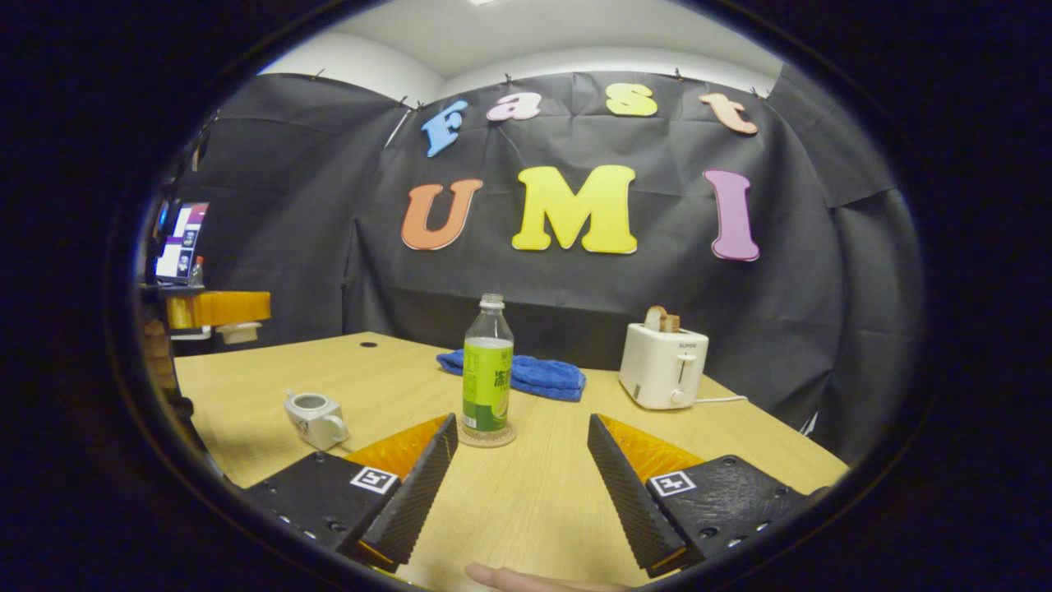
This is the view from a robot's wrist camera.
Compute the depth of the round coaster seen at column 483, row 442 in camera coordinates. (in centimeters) Around 29.6 centimeters.
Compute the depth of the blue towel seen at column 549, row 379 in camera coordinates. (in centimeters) Around 51.2 centimeters.
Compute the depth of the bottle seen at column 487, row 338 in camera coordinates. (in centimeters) Around 30.0 centimeters.
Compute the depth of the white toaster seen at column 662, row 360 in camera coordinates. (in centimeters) Around 40.5 centimeters.
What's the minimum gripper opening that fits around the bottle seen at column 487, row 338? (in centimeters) Around 5.6 centimeters.
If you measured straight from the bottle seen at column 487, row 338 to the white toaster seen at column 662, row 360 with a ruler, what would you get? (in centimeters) Around 30.5 centimeters.
